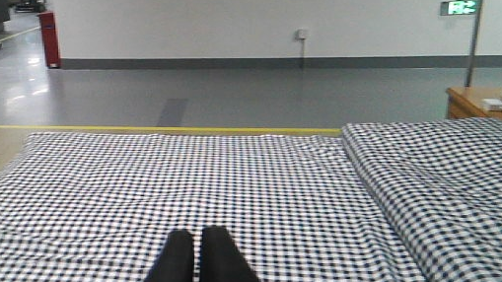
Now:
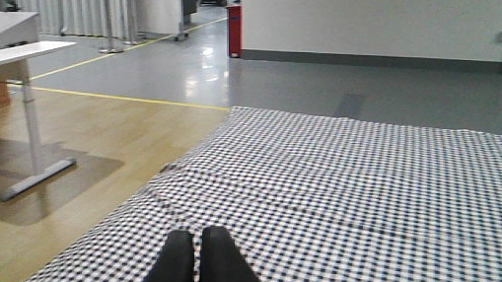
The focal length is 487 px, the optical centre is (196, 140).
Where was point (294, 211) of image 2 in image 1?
[89, 265]
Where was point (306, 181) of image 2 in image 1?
[107, 221]
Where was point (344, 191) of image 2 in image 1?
[148, 226]
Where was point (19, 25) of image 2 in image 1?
out of view
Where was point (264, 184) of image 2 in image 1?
[57, 233]
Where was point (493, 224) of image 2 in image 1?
[294, 241]
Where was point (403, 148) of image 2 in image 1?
[211, 163]
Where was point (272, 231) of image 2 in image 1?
out of view
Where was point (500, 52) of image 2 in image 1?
[298, 49]
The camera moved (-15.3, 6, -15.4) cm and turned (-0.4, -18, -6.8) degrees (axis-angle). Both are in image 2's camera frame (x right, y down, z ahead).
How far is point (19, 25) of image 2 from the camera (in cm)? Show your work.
In image 1: out of view, so can't triangulate
Estimated depth ≈ 236.3 cm
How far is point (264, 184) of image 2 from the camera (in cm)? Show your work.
In image 1: (57, 233)
Lens distortion: small
Without the rotation = (57, 233) rotated by (0.4, 18, 6.8) degrees = (204, 218)
Shift in x = 204 − 264 = -60 px
Pixels from centre = 204 − 196 = 8 px
Depth = (focal length × move right − pixels from centre × move ahead) / shift = (487 × (-15.3) − 8 × (-15.4)) / (-60) = (-7451.1 − (-123.2)) / (-60) = -7327.9 / (-60) = 122.1 cm
